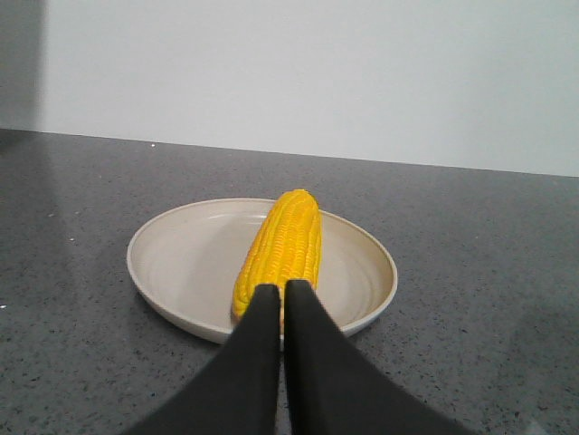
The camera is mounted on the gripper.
depth check: the beige plate at [182, 258] vs pixel [520, 382], which is farther
a. the beige plate at [182, 258] b. pixel [520, 382]
a. the beige plate at [182, 258]
What is the depth value of pixel [282, 323]?
a. 112 mm b. 206 mm
a. 112 mm
In terms of distance from the camera, does pixel [19, 102] exceed pixel [290, 390]?
a. No b. Yes
b. Yes
Going by depth from the camera, is pixel [121, 348] the nearer one relative to pixel [329, 250]?
a. No b. Yes
b. Yes
Depth to pixel [132, 400], please.
a. 1132 mm b. 2477 mm c. 518 mm d. 237 mm
d. 237 mm
In the actual world, the beige plate at [182, 258] is how far from pixel [290, 390]?
a. 264 mm b. 837 mm c. 470 mm
a. 264 mm
